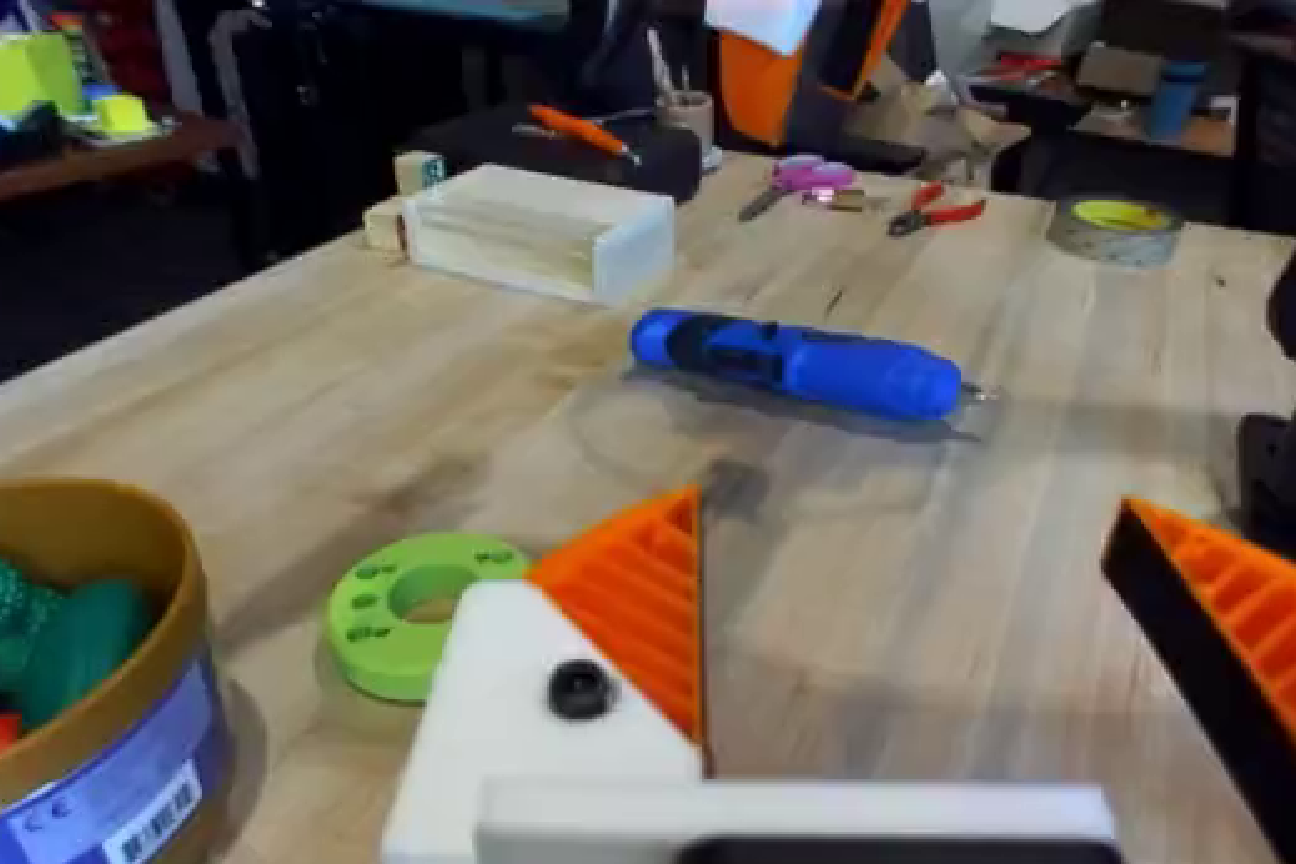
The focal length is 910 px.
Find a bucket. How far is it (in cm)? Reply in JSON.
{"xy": [141, 747], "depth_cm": 25.2}
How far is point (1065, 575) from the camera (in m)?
0.433
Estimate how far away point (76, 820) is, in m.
0.240
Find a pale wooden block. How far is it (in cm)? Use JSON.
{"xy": [538, 230], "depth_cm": 68.7}
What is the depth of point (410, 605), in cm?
39.6
